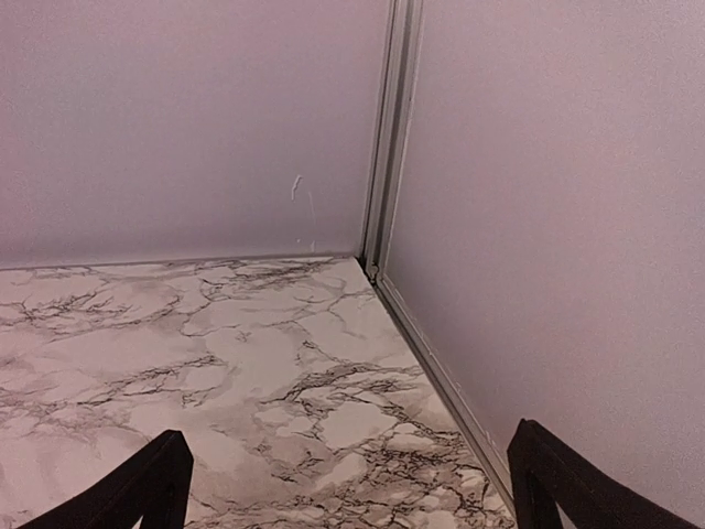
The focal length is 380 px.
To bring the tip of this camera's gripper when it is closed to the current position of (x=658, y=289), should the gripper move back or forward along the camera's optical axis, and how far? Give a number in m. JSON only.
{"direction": "forward", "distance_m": 0.062}

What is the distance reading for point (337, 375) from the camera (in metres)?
0.307

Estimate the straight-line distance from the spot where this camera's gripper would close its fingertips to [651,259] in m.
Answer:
0.186

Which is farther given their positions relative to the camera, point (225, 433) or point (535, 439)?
point (225, 433)

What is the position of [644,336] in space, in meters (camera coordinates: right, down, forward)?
(0.168, 0.042, 0.163)

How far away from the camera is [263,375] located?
0.297 metres

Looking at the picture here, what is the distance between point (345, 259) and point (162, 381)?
284 millimetres

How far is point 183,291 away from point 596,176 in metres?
0.393

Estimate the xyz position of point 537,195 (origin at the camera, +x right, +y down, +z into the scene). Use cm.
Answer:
(14.0, -4.8, 25.0)

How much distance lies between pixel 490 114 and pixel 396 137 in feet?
0.571

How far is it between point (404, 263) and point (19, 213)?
525 mm

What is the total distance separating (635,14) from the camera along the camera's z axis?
0.142 metres

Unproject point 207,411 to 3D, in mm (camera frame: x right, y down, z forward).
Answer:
(-101, 111, 254)

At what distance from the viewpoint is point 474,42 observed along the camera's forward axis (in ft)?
0.987

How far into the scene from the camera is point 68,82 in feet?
1.090

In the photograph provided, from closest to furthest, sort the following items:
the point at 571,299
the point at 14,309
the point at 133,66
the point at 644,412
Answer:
the point at 644,412
the point at 571,299
the point at 14,309
the point at 133,66

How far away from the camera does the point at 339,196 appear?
499mm

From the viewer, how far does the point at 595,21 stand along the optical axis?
0.564ft

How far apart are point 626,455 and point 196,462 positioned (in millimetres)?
273

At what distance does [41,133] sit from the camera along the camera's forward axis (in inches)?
13.62

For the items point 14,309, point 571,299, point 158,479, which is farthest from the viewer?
point 14,309

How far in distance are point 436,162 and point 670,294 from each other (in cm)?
28.1

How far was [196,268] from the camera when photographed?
1.421 ft

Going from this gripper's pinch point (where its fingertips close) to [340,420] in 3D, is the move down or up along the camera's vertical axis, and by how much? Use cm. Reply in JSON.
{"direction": "down", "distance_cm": 6.6}

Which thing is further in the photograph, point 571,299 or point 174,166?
point 174,166

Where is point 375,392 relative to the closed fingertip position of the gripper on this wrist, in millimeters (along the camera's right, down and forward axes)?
(23, 54, 199)
